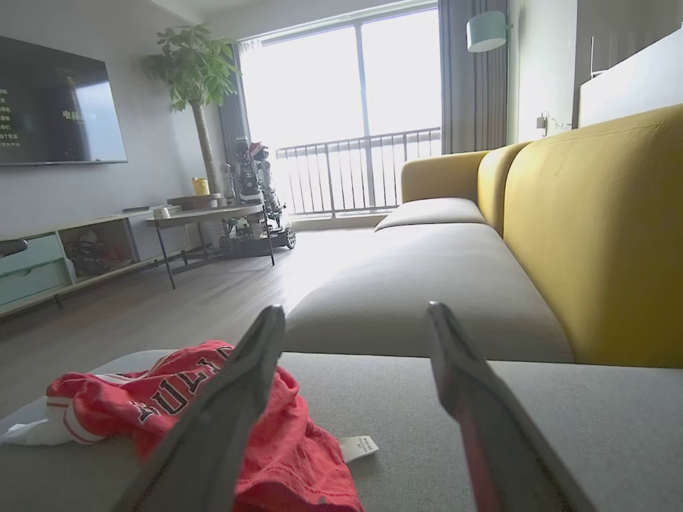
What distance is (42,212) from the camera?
2.118m

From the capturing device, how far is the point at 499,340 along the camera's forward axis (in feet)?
1.952

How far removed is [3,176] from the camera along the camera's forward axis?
1.934m

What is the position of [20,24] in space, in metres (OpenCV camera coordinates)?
(-1.876, -1.353, 1.981)

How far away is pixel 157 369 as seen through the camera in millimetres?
457

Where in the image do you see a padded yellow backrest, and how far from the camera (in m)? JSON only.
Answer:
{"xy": [661, 228], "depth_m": 0.442}

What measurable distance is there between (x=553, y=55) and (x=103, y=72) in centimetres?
281.3

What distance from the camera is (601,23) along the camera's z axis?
1332 mm

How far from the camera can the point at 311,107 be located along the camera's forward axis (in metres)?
3.572

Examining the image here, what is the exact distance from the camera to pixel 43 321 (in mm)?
1950

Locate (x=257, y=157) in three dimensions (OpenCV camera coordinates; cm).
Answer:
(-69.1, -82.2, 296.0)

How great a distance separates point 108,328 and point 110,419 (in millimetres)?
1661

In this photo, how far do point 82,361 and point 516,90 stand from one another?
3092mm

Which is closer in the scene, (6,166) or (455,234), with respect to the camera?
(455,234)

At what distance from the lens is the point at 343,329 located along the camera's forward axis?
0.683 m

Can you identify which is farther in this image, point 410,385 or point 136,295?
point 136,295

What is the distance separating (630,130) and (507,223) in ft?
2.760

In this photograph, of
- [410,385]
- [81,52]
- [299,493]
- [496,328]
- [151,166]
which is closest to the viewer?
[299,493]
